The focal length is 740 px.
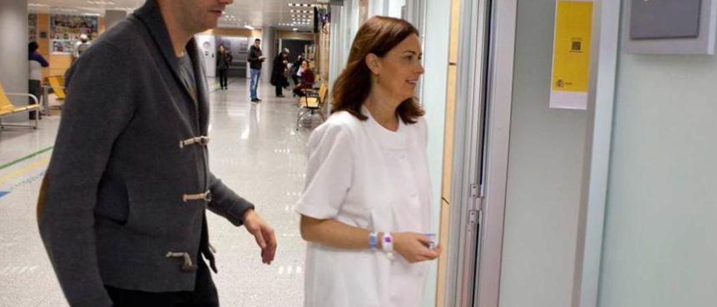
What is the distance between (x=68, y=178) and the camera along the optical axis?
149cm

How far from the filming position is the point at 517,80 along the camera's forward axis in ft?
8.97

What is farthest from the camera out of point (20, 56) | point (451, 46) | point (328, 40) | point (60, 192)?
point (328, 40)

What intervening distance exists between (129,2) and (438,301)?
79.6 ft

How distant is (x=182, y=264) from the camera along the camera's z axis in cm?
172

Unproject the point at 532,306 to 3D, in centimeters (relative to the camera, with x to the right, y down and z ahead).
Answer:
(68, 59, 286)

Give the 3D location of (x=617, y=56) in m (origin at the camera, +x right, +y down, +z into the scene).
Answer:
(0.45, -0.17, 1.27)

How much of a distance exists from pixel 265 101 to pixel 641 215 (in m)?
23.1

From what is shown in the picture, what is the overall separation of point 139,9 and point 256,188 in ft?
22.2

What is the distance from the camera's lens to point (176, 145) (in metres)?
1.67

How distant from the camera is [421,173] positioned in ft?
7.07

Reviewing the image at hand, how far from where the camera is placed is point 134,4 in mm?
26865

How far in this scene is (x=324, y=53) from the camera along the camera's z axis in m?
24.3

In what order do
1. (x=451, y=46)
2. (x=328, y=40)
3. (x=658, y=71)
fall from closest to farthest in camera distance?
(x=658, y=71) → (x=451, y=46) → (x=328, y=40)

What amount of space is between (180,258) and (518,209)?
4.87ft

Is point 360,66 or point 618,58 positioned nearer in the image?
point 618,58

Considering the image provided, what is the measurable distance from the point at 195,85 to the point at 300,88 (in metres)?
16.7

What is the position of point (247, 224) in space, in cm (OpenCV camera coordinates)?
(-31, 20, 208)

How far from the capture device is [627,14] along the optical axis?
1218mm

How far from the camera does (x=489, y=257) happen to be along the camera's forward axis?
9.27 ft

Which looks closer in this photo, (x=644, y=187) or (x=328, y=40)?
(x=644, y=187)

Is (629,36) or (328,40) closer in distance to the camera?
(629,36)

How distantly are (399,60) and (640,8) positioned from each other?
40.9 inches
